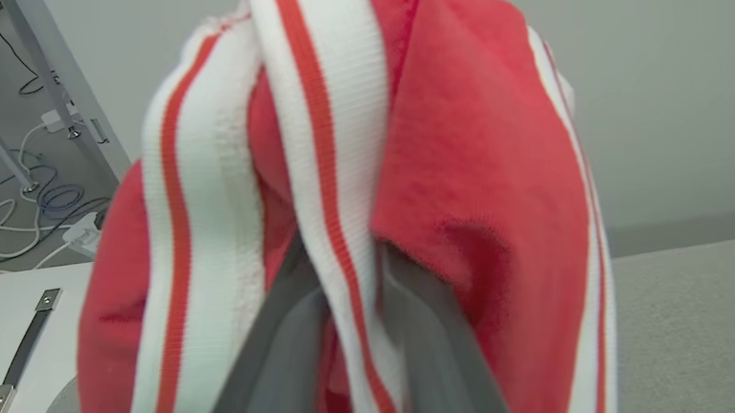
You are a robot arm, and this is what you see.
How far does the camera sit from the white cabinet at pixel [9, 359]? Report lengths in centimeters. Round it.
63 centimeters
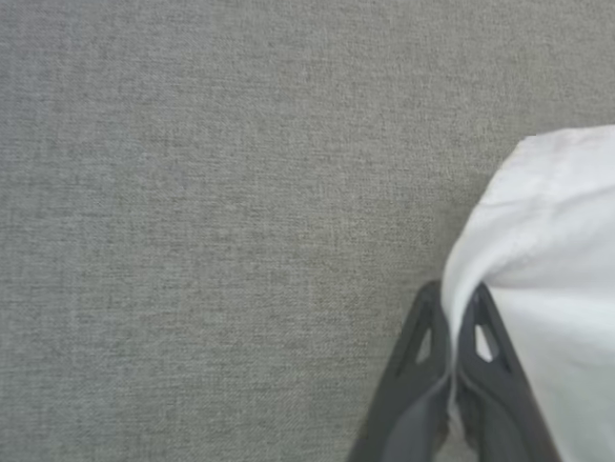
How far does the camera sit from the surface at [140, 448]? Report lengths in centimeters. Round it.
17 centimeters
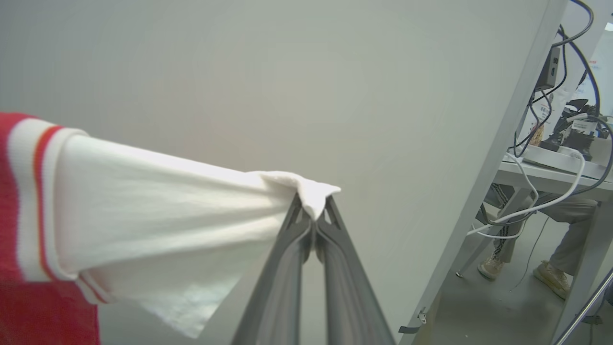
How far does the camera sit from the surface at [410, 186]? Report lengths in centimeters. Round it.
38 centimeters
